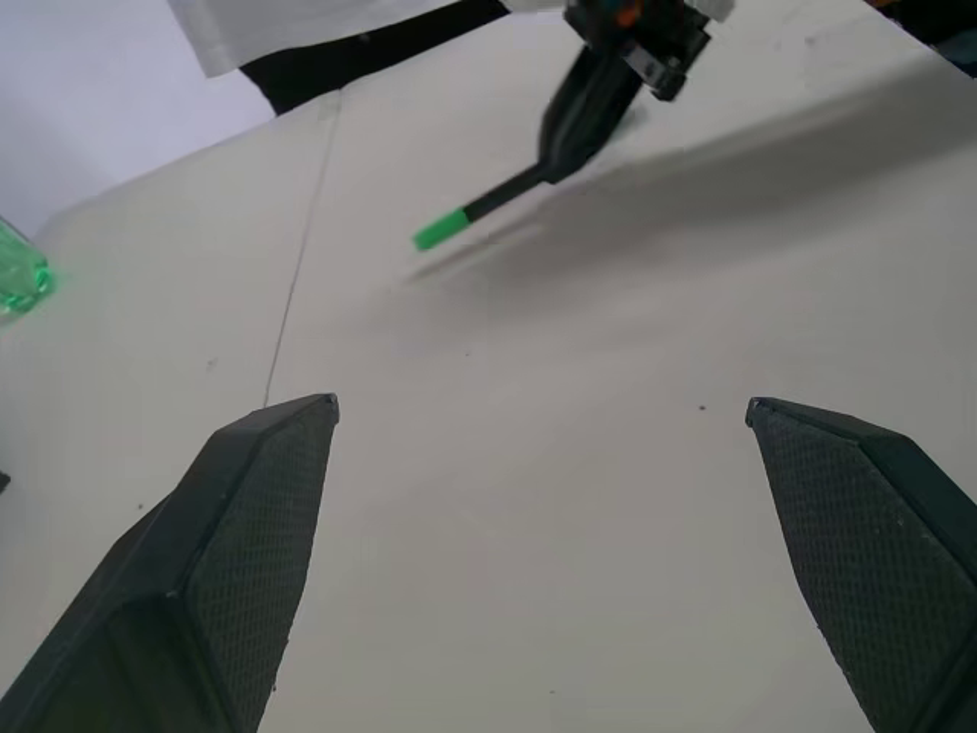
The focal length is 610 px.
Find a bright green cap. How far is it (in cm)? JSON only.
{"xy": [452, 222], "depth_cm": 33.8}
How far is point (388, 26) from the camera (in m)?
0.64
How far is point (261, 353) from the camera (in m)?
0.36
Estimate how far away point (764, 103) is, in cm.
33.2
